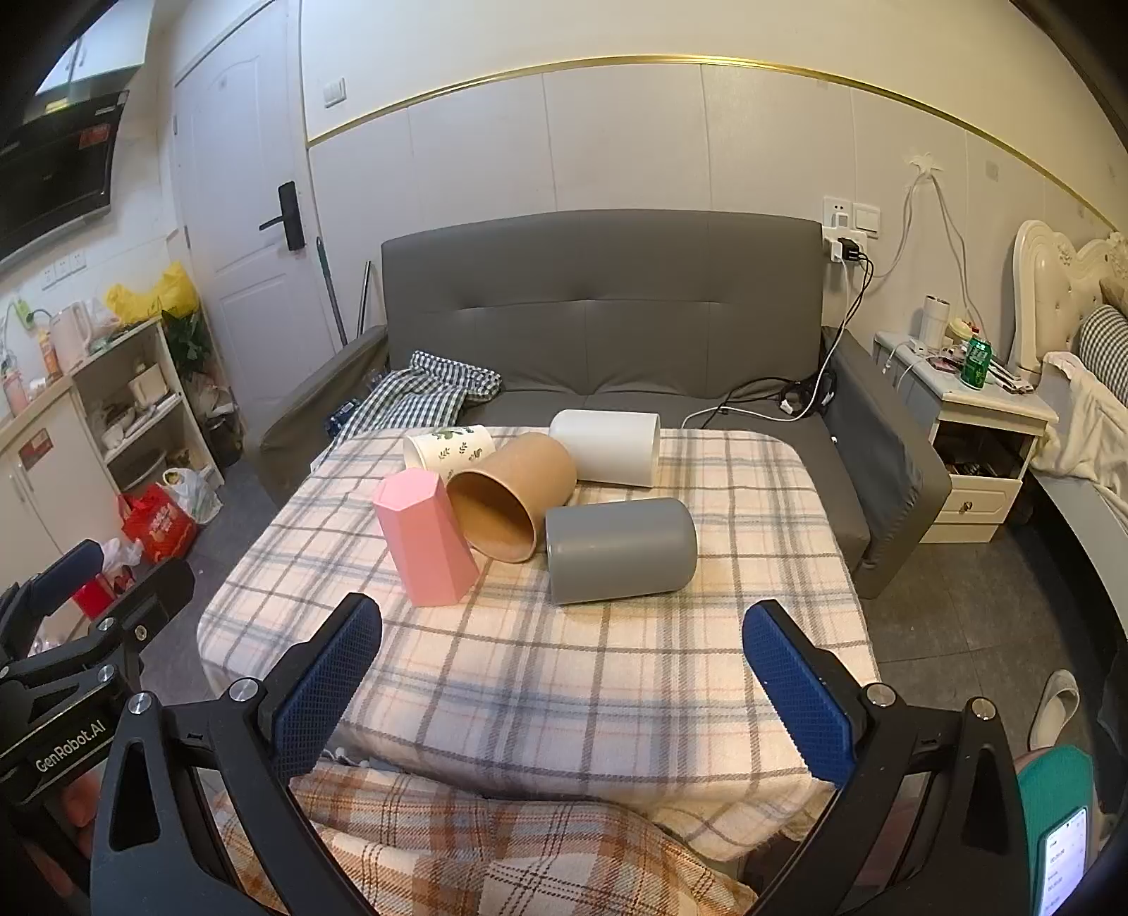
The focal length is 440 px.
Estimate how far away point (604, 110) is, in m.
0.78
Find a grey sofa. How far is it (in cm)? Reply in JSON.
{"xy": [600, 318], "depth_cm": 98.3}
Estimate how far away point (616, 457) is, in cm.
39.4
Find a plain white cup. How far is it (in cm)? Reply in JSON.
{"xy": [607, 448], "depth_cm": 39.4}
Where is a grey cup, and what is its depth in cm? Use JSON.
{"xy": [621, 550], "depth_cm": 28.0}
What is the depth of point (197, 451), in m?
1.40
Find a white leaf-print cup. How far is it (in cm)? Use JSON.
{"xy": [448, 448], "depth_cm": 40.8}
